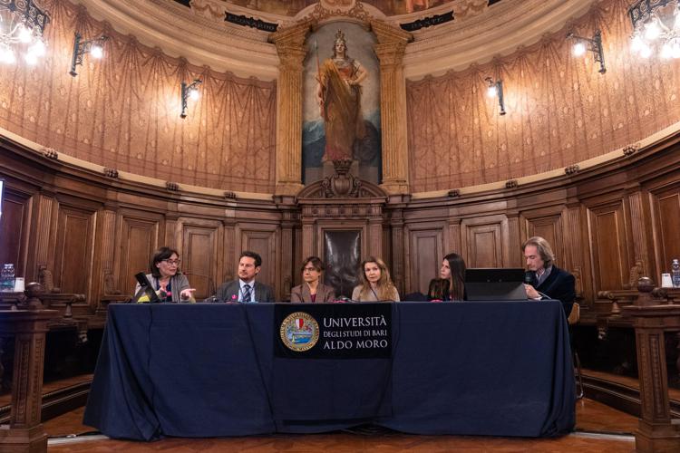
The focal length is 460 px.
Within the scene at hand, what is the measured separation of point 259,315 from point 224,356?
358mm

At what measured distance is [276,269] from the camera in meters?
8.45

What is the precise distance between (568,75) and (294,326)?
6425 millimetres

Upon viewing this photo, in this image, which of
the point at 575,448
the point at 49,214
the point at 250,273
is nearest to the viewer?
the point at 575,448

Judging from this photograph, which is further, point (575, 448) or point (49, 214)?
point (49, 214)

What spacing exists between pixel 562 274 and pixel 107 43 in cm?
721

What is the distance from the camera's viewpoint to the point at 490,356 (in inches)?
123

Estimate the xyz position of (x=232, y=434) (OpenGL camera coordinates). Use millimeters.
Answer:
(-713, -1381, -3066)

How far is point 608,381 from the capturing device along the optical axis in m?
4.73

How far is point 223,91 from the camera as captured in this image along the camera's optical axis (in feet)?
28.5

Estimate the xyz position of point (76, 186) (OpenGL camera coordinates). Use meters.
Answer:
(-3.64, 0.56, -6.38)

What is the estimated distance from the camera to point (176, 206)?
25.7ft

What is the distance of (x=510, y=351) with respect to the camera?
312 cm

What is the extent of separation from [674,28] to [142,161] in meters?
7.39

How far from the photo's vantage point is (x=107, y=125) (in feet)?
23.4

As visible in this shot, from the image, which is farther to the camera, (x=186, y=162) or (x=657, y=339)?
(x=186, y=162)

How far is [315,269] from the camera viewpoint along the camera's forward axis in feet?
14.4

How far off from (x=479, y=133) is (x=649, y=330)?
5899 mm

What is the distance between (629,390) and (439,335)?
2.49m

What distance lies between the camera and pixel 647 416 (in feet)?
9.45

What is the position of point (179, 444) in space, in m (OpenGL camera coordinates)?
(-1.03, -1.40, -2.96)

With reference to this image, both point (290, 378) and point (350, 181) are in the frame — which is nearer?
point (290, 378)

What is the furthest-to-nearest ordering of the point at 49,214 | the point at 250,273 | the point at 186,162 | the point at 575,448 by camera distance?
1. the point at 186,162
2. the point at 49,214
3. the point at 250,273
4. the point at 575,448
